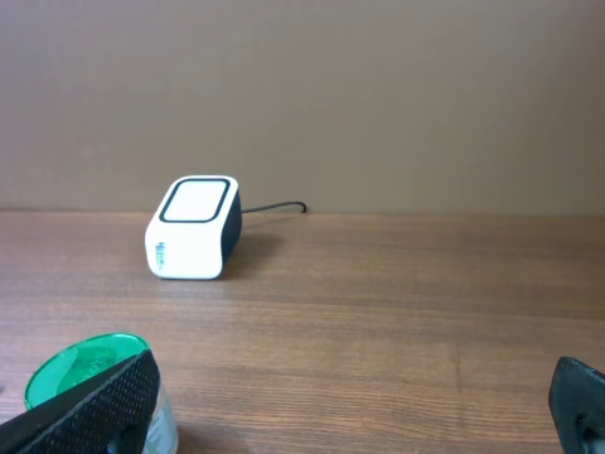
Query: If a crop mistakenly cut the small white scanner near column 194, row 227 out of the photo, which half was removed, right or left?
Result: left
Query: If someone said the green-lidded jar near column 98, row 352 is farther from the camera than the small white scanner near column 194, row 227, would they be wrong or right?
Result: wrong
